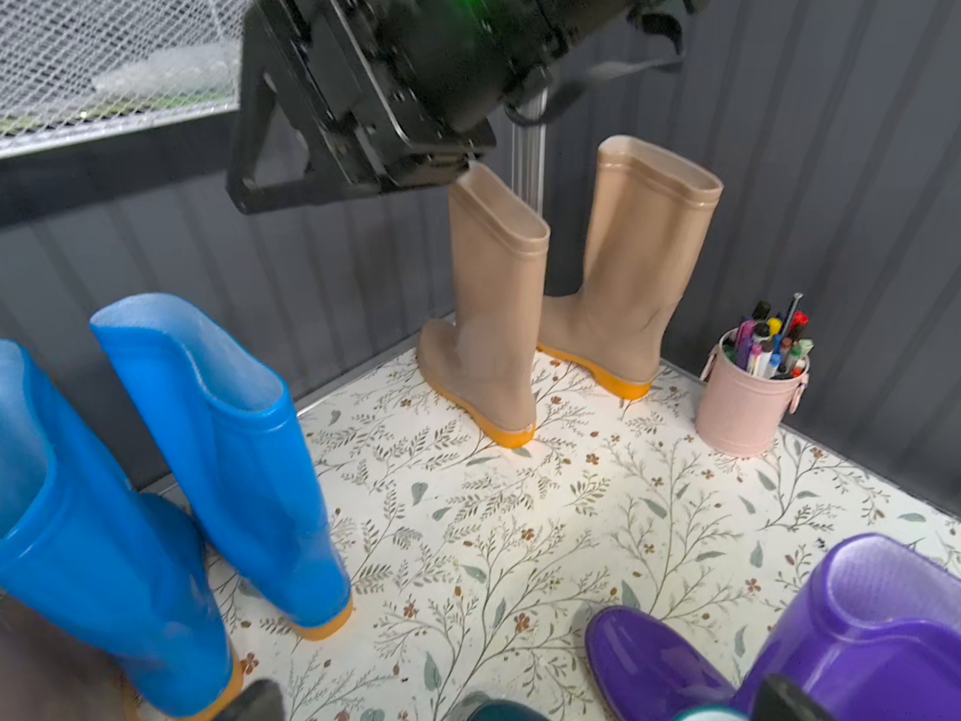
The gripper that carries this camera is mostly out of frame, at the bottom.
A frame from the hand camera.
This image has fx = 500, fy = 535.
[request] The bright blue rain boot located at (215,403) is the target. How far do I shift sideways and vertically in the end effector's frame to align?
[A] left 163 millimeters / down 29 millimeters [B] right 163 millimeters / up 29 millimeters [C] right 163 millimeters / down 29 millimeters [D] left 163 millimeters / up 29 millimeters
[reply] [A]
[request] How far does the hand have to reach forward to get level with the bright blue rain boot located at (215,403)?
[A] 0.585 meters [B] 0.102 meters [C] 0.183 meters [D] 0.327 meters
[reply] [C]
